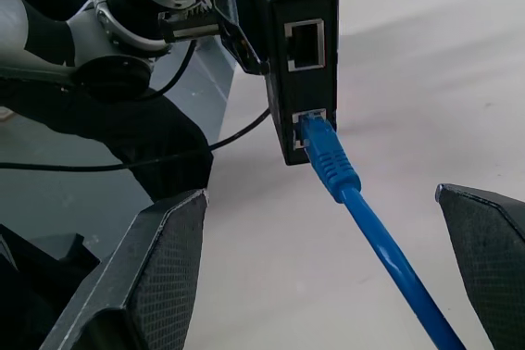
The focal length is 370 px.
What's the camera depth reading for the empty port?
0.118 m.

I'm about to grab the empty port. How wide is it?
0.012 m.

